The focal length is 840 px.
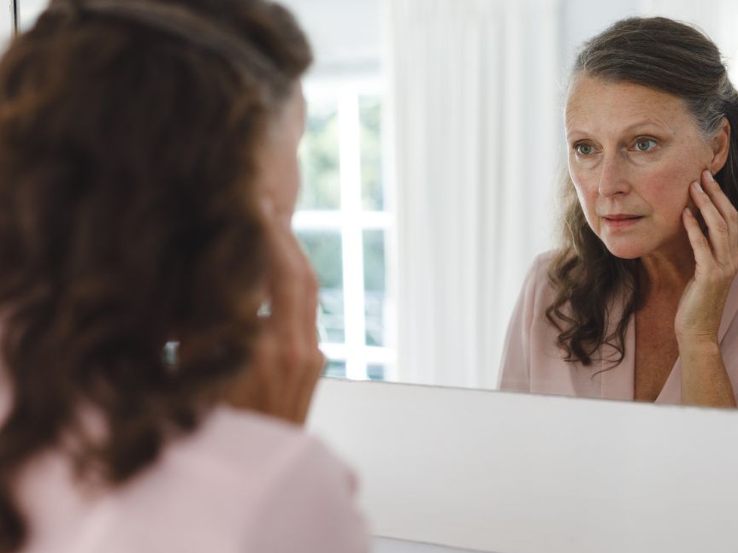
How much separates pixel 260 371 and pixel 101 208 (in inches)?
6.6

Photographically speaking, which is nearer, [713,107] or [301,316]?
[301,316]

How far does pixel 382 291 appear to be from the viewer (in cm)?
81

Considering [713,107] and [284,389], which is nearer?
[284,389]

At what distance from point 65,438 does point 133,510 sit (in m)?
0.05

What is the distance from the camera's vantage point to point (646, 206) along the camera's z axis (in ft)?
2.32

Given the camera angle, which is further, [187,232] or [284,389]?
[284,389]

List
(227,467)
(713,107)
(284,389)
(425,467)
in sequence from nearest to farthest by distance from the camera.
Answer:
1. (227,467)
2. (284,389)
3. (713,107)
4. (425,467)

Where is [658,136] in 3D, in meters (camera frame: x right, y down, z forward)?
(0.24, -0.12, 0.68)

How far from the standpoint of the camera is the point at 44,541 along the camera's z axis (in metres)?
0.39

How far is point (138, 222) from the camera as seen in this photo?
38cm

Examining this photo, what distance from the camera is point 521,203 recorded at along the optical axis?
0.74 meters

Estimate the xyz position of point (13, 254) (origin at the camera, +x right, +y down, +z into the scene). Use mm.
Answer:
(-168, -11, 402)

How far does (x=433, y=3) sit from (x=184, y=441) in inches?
19.7

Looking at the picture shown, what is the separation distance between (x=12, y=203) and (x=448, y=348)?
47 centimetres

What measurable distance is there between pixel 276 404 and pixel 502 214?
1.02 feet

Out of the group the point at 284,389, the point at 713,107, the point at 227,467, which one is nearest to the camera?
the point at 227,467

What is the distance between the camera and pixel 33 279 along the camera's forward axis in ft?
1.29

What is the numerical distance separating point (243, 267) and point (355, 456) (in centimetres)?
46

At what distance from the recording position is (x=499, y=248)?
75cm

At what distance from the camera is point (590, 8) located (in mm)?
688

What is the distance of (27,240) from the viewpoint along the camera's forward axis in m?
0.39

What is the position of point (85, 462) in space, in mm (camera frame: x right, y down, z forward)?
(-124, 81, 374)
